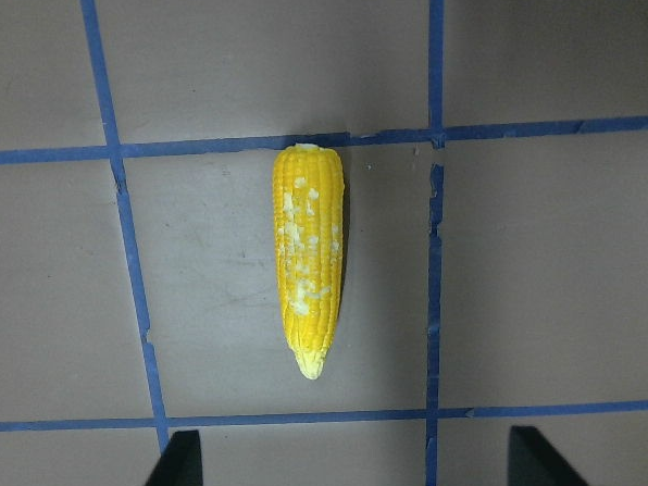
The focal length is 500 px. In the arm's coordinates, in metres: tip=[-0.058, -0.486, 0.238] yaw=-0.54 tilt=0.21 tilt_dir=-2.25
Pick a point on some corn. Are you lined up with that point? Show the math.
Corn: pixel (309, 270)
Spot straight below the gripper: (337, 250)
Offset right in the image ≈ -0.020 m
Offset up in the image ≈ -0.012 m
Image right, in the arm's axes = (cos(yaw), sin(yaw)) = (cos(-0.54), sin(-0.54)) = (0.858, -0.514)
Image up, in the arm's axes = (-sin(yaw), cos(yaw)) = (0.514, 0.858)
Move = offset right × image right + offset up × image up = -0.020 × (0.858, -0.514) + (-0.012) × (0.514, 0.858) = (-0.023, 0.000) m
New position = tip + move = (-0.058, -0.486) + (-0.023, 0.000) = (-0.081, -0.486) m
Length of the move = √((-0.023)² + 0.000²) = 0.023 m
Lined up (within 0.02 m)? 0.023 ≥ 0.02, so no
